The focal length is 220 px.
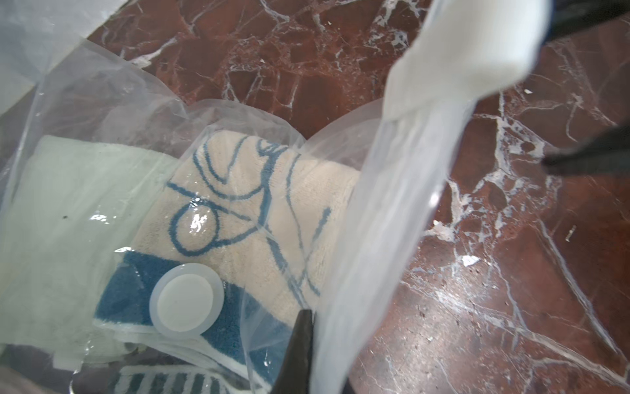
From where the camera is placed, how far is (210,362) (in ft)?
0.603

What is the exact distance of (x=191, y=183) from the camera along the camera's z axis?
0.209 m

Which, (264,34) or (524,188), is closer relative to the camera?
(524,188)

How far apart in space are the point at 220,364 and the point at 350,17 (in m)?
0.391

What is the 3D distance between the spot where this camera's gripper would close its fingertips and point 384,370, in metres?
0.148

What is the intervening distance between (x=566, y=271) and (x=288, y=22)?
0.402 m

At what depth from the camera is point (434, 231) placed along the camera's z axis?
0.219 metres

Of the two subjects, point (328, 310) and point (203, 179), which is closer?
point (328, 310)

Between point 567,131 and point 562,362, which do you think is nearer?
point 562,362

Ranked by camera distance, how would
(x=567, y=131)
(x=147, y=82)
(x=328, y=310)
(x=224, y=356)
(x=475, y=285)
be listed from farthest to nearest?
(x=147, y=82) → (x=567, y=131) → (x=475, y=285) → (x=224, y=356) → (x=328, y=310)

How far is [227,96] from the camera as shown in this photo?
27.3 centimetres

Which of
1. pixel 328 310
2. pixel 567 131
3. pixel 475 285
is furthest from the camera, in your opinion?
pixel 567 131

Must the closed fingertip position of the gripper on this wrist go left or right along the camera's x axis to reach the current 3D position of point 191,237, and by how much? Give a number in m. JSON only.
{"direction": "left", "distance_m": 0.112}

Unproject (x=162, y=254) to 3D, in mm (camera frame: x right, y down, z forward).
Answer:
(-136, 50, 198)

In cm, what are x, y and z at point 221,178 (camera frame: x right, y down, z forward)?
(-8.7, -1.5, 21.0)

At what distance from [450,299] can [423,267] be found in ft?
0.111

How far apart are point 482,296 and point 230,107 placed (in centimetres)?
32.4

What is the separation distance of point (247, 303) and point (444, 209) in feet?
0.681

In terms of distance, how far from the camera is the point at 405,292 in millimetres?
207

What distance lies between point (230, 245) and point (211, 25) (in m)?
0.289

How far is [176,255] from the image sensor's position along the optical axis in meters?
0.198

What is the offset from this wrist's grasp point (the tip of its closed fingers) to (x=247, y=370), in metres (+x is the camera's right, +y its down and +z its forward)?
(-0.054, 0.082, 0.083)

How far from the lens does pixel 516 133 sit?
0.786ft

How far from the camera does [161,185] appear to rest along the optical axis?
213 millimetres

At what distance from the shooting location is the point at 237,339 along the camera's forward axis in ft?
0.605

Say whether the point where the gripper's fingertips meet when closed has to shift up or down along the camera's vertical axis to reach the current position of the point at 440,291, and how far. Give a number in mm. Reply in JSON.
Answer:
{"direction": "down", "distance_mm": 34}

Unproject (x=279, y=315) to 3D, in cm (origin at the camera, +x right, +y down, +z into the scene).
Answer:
(-2.9, 9.4, 18.5)
